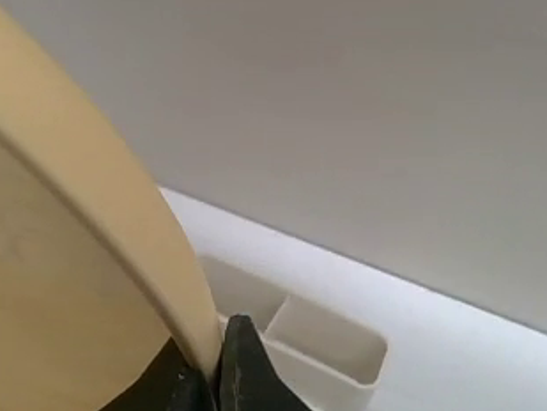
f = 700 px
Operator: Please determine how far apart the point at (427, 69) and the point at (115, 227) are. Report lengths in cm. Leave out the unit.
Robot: 34
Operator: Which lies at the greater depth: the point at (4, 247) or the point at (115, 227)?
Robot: point at (4, 247)
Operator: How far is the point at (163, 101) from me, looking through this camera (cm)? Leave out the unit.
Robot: 52
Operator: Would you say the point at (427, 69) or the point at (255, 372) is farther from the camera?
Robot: point at (427, 69)
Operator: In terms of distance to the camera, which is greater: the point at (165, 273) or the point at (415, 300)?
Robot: point at (415, 300)
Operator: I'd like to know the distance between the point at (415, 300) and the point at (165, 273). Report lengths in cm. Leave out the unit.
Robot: 46
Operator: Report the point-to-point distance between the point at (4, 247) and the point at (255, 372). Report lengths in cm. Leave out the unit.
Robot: 9
